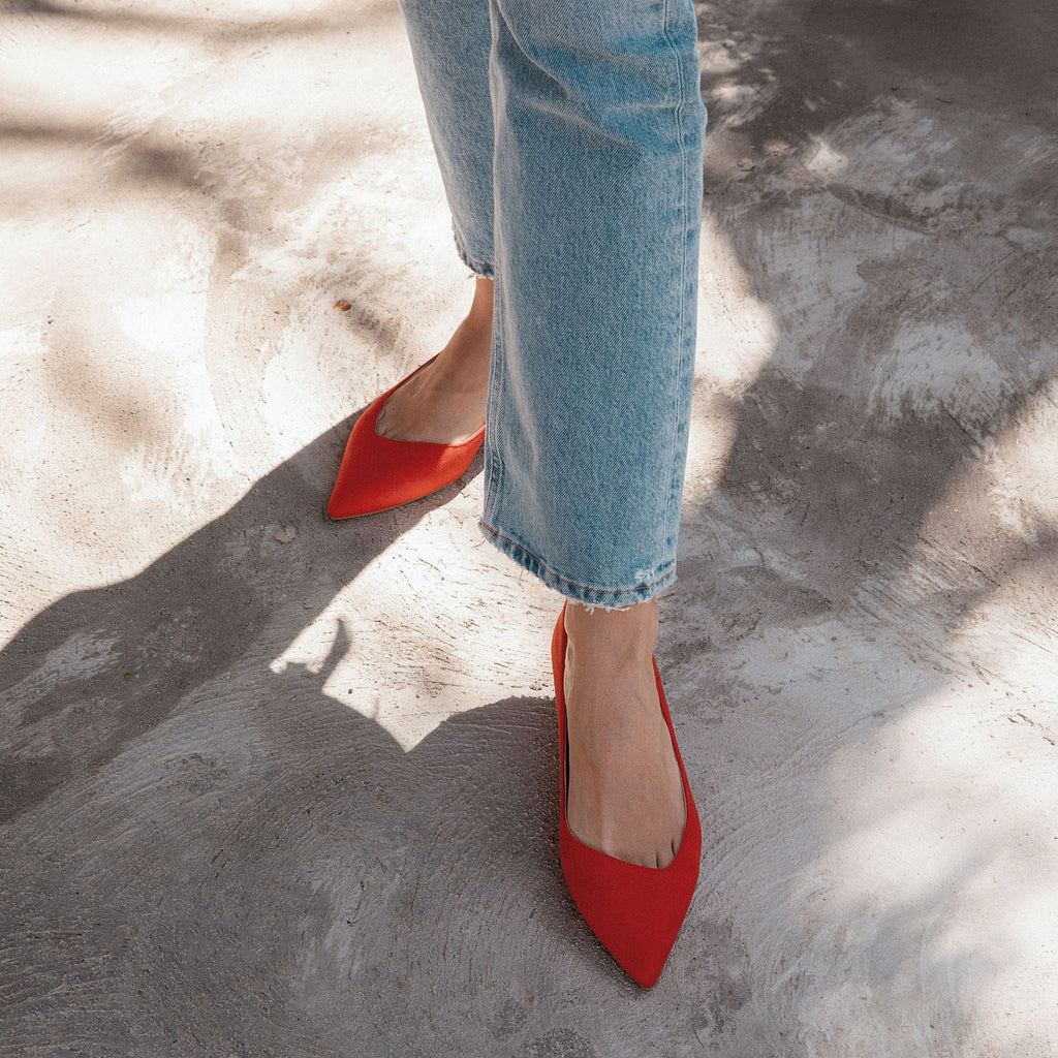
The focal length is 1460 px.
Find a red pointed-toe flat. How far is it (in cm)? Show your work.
Location: (621, 883)
Opposite edges: (564, 608), (656, 982)
Apparent span = √((656 − 564)² + (982 − 608)²) = 385 px
Actual span ≈ 23.0 cm
Depth = focal length × actual span / apparent span = 1460 × 23.0 / 385 = 87.2 cm
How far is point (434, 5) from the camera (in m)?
0.90
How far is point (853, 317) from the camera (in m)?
1.22
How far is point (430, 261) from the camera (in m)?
1.30
